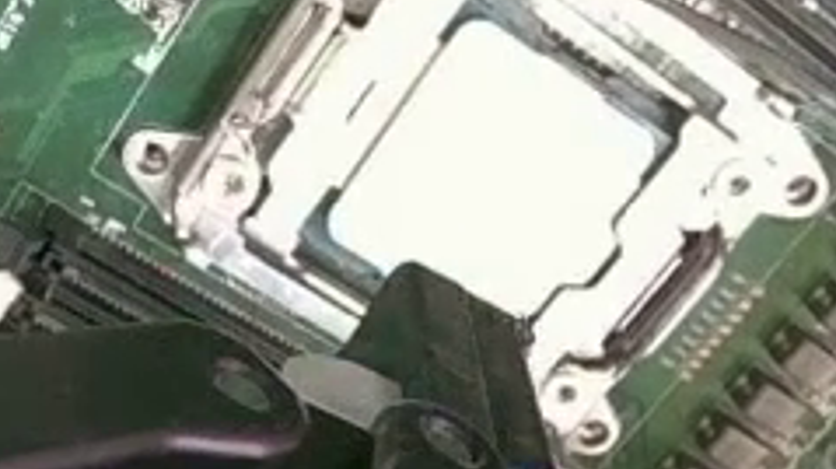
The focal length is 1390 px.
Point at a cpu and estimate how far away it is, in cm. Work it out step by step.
Pixel: (505, 152)
Endpoints: (396, 115), (603, 258)
Apparent size = √((603 − 396)² + (258 − 115)²) = 252 px
Actual size ≈ 4.3 cm
Distance from the camera = focal length × actual size / apparent size = 1390 × 4.3 / 252 = 23.7 cm
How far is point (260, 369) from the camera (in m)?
0.121
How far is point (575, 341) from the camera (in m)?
0.243
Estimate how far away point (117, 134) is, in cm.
22.8
